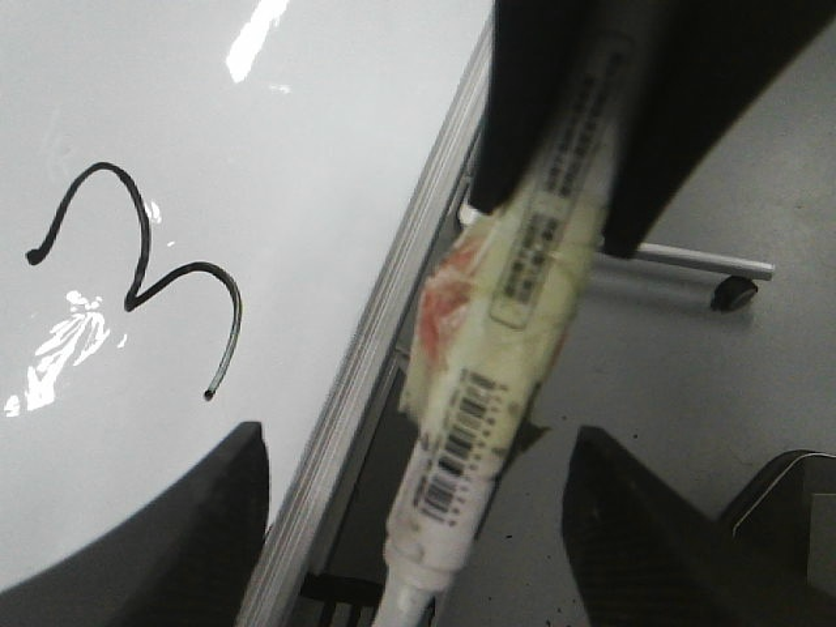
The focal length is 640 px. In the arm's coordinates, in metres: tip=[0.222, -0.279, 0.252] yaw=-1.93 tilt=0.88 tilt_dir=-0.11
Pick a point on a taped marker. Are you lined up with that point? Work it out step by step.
Taped marker: pixel (502, 315)
Going straight down, the gripper lands at: (416, 470)
Offset right in the image ≈ 0.020 m
Offset up in the image ≈ 0.016 m
Image right, in the arm's axes = (cos(yaw), sin(yaw)) = (cos(-1.93), sin(-1.93)) = (-0.352, -0.936)
Image up, in the arm's axes = (-sin(yaw), cos(yaw)) = (0.936, -0.352)
Move = offset right × image right + offset up × image up = 0.020 × (-0.352, -0.936) + 0.016 × (0.936, -0.352) = (0.008, -0.024) m
New position = tip + move = (0.222, -0.279) + (0.008, -0.024) = (0.230, -0.303) m
Length of the move = √(0.008² + (-0.024)²) = 0.025 m
Lined up (within 0.02 m)? 0.025 ≥ 0.02, so no
